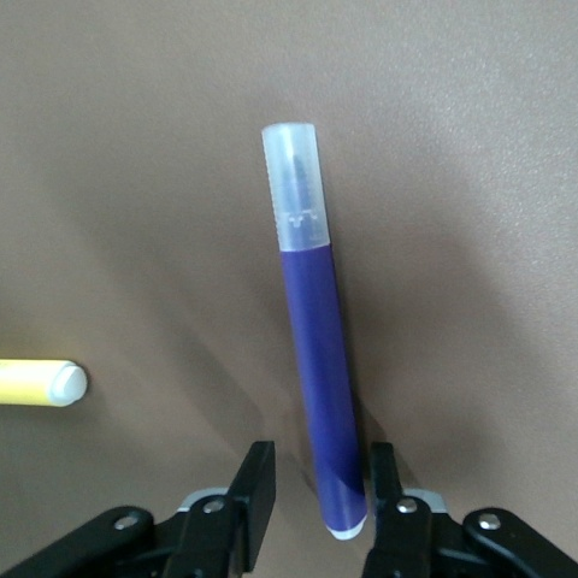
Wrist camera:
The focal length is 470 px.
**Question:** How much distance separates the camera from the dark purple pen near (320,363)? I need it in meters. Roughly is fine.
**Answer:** ~0.14 meters

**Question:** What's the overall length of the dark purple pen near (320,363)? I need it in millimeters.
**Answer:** ~131 millimeters

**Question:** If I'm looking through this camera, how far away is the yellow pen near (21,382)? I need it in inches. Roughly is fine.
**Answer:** ~6 inches

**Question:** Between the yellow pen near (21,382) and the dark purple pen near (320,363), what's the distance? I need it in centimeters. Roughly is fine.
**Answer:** ~10 centimeters

